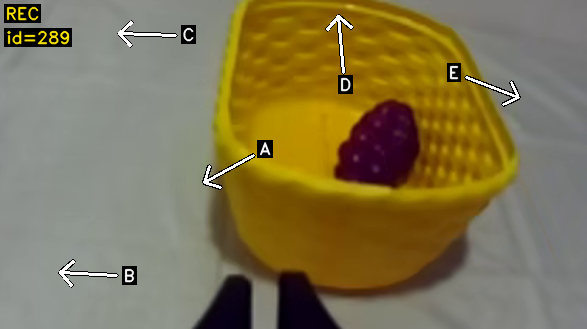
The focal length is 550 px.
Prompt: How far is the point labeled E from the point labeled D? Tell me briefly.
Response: roughly 24.8 centimetres

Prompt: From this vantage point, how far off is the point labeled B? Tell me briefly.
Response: Approximately 33.3 centimetres.

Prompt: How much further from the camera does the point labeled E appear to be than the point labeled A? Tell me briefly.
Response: Around 14.7 centimetres, I think.

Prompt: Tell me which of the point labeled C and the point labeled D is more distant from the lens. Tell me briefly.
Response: The point labeled C, it's more distant.

